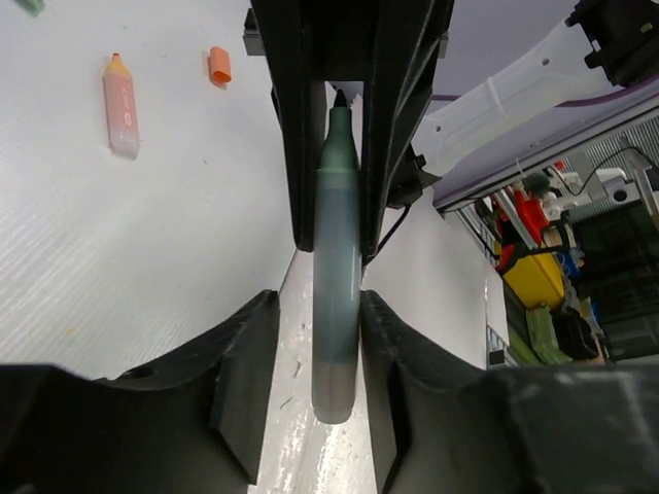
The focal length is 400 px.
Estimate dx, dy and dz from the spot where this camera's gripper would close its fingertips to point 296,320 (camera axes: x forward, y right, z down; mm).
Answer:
(282, -33, 56)

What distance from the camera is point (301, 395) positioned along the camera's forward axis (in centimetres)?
39.9

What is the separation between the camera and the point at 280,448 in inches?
14.08

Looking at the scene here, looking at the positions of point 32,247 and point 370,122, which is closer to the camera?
point 370,122

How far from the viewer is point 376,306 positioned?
0.121 meters

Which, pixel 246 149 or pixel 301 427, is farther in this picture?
pixel 246 149

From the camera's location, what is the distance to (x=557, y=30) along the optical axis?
14.26 inches

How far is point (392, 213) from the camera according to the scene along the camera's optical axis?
0.703 m

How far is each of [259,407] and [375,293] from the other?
52 mm

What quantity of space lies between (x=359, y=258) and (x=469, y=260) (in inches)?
33.90

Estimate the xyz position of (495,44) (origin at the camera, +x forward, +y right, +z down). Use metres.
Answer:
(0.659, 0.270, -0.344)

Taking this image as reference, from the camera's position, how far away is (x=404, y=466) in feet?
0.224

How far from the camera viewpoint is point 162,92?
0.406 metres

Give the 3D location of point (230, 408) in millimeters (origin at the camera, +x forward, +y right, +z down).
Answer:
(85, -22, 33)

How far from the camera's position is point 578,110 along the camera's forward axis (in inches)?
27.30

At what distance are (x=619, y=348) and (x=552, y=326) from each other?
2.898ft

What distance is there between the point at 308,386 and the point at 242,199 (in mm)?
210

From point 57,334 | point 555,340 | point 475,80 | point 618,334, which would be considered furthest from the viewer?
point 618,334

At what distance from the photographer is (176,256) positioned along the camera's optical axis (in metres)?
0.351

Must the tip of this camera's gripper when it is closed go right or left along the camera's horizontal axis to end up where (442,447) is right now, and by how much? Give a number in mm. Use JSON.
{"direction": "right", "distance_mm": 19}

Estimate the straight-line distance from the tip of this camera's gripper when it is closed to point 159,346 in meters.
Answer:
0.213

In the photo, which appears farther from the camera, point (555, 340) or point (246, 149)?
point (555, 340)

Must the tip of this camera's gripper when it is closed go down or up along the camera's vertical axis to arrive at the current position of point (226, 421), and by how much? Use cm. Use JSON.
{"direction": "down", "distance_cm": 1.8}

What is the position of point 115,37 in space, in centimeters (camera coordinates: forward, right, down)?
(38.7, -21.0, -20.9)

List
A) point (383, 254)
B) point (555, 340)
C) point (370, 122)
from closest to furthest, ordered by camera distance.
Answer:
point (370, 122) → point (383, 254) → point (555, 340)

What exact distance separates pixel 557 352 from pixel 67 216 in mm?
3363

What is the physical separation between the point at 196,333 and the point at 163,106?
0.754ft
